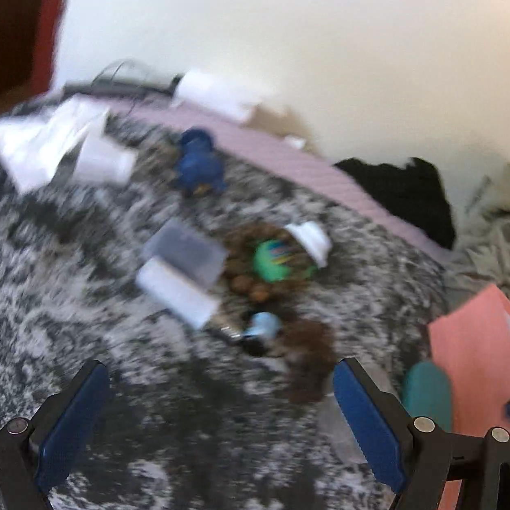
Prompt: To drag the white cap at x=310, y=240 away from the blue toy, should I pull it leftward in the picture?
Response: no

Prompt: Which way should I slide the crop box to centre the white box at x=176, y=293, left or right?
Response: left

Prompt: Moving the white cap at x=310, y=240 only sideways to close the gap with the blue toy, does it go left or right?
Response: left

